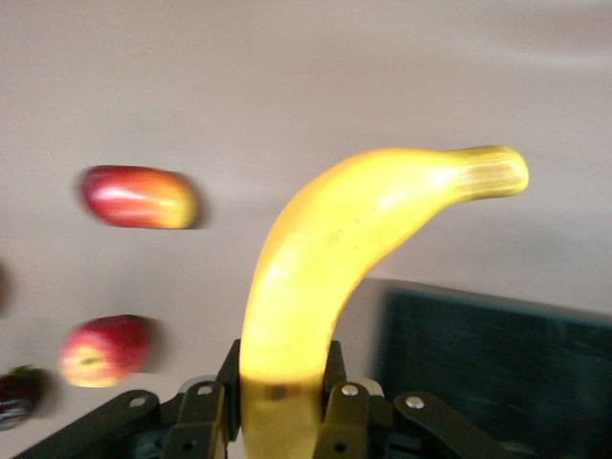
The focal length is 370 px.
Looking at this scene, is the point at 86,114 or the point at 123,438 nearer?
the point at 123,438

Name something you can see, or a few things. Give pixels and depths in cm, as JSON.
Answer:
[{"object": "tray", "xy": [497, 363], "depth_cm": 37.3}, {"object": "banana", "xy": [325, 258], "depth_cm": 12.6}]

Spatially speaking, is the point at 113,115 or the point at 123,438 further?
the point at 113,115

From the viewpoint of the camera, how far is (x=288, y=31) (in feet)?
1.260

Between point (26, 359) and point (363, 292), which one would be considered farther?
point (26, 359)

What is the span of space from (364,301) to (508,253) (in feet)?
0.496

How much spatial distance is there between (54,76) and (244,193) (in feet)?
0.858

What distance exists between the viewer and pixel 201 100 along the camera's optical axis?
1.310ft

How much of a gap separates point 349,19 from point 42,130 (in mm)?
366

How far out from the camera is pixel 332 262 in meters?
0.126

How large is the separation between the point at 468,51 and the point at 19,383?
0.599m

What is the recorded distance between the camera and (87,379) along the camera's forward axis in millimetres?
365

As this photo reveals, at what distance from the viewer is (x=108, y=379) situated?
36.6 centimetres

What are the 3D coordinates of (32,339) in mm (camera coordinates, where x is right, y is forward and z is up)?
(-332, 441, -128)

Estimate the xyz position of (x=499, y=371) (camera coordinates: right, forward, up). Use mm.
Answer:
(193, 373, -140)

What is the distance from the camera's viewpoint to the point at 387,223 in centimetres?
12.7

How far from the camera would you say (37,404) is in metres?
0.423

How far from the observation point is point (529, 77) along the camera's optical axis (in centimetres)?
35.7
